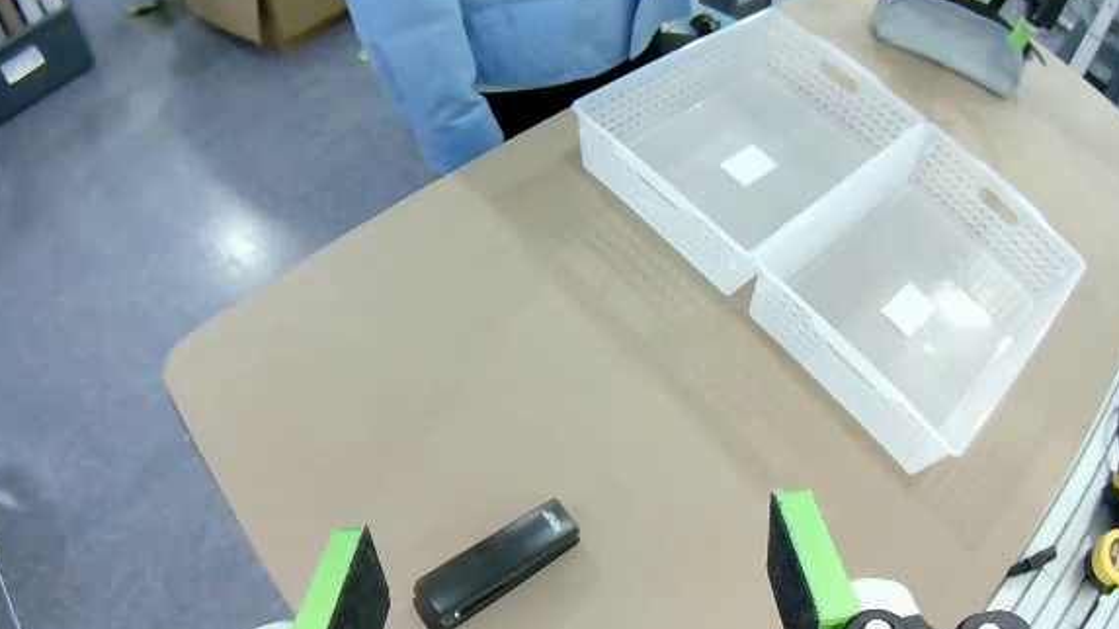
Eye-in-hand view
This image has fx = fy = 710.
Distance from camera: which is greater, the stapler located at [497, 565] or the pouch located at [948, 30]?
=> The pouch.
